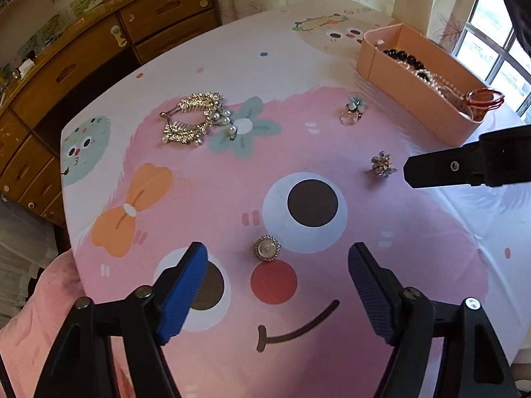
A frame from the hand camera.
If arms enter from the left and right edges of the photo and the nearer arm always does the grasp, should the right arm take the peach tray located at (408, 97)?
Yes

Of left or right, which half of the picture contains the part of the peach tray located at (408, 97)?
Right

